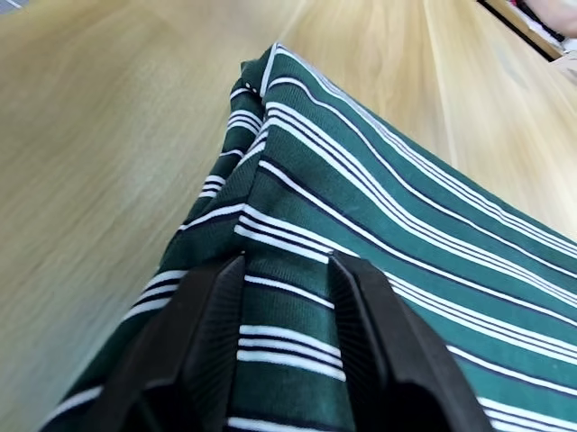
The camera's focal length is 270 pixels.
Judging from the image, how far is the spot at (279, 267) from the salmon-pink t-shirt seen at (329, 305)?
not in the image
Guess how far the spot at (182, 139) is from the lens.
about 11.9cm
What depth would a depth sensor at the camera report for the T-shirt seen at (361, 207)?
about 13.0cm
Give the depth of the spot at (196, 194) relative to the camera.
about 10.8cm
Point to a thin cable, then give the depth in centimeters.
thin cable not found
